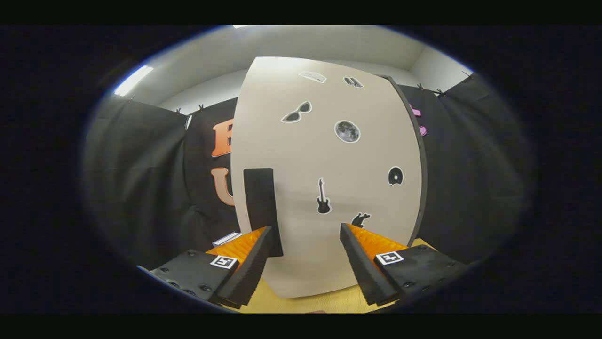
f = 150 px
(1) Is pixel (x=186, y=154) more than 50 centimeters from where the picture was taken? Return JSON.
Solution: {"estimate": true}
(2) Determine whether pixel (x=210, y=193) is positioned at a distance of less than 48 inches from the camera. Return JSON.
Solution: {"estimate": true}
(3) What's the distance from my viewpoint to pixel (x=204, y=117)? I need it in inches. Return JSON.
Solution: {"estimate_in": 36.7}
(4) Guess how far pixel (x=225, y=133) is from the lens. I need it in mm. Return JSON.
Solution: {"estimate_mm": 885}
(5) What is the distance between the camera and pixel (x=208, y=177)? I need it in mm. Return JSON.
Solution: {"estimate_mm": 905}
